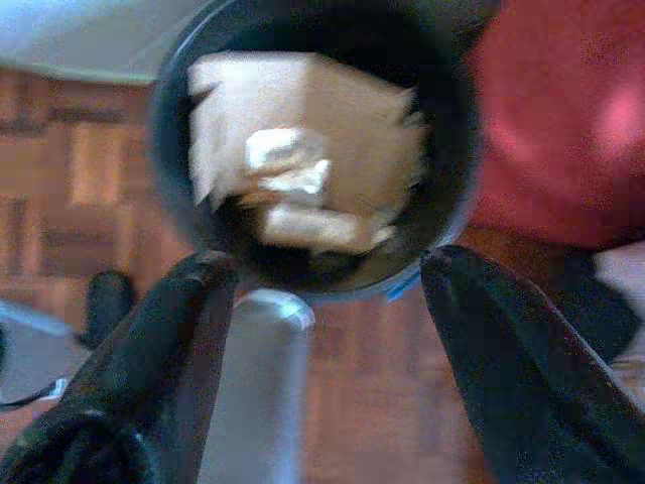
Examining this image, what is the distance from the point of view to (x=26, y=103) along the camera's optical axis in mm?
649

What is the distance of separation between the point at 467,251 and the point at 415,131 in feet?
1.20

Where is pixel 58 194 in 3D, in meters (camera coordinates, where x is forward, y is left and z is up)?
(0.657, 0.423, 0.078)

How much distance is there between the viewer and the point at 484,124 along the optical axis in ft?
1.21

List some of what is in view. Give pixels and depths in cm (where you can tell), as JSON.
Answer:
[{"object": "red cushion", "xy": [564, 112]}, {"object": "round black bin", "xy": [302, 150], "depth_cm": 43.9}, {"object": "parquet floor", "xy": [72, 180], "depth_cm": 65.5}]

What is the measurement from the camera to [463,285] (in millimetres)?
81

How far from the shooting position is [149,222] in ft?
2.13

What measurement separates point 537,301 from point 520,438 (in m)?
0.02

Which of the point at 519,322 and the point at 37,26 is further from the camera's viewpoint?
the point at 37,26

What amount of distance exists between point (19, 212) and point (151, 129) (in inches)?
17.90

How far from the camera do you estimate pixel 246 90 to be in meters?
0.42

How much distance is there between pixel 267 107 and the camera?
1.409 feet

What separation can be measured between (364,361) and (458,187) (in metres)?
0.38

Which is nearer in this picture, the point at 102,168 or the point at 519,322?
the point at 519,322

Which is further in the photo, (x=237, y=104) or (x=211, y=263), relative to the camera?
(x=237, y=104)

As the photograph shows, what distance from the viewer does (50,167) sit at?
0.66m

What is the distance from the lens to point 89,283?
2.140ft

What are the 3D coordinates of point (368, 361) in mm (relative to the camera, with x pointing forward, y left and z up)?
(641, -78, -190)
